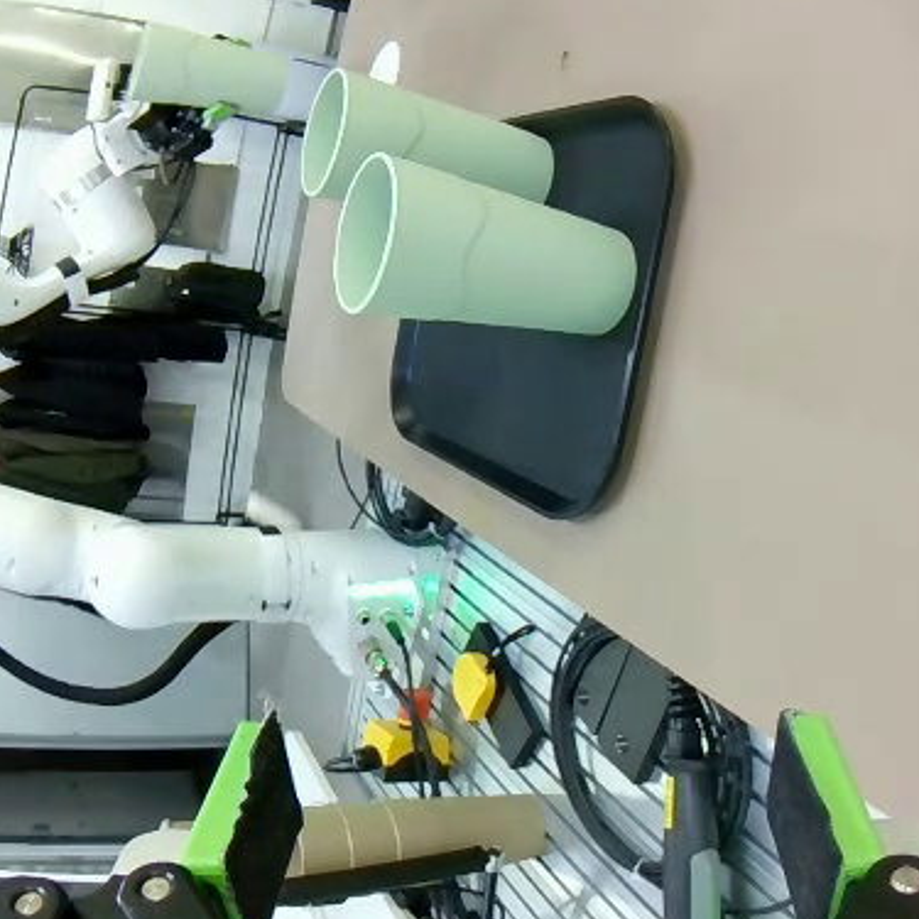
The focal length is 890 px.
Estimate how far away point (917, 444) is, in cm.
34.2
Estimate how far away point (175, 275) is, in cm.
391.5
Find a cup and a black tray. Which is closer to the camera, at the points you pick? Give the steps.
Cup: pixel (437, 243), depth ≈ 43.2 cm
Black tray: pixel (523, 408), depth ≈ 61.2 cm
Depths: 43.2 < 61.2
Closer: cup
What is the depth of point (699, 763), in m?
0.585
